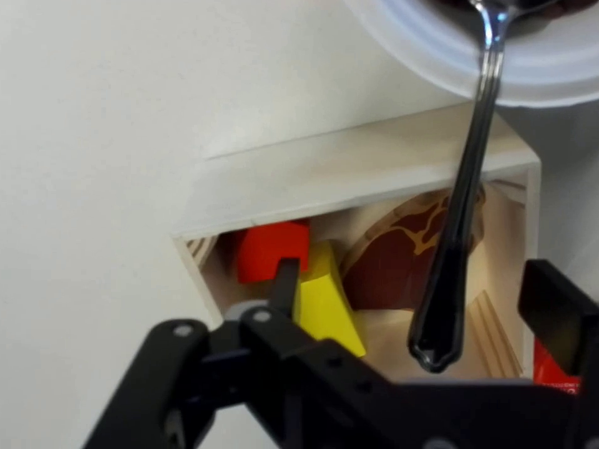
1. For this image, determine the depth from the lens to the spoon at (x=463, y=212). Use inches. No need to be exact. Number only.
6
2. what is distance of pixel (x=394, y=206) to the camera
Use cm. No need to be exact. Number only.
23
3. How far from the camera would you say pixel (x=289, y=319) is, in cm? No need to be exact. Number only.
12
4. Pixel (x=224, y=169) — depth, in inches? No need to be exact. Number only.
8
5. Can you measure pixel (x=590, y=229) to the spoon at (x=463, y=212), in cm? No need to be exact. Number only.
14
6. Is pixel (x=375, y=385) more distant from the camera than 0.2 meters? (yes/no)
No
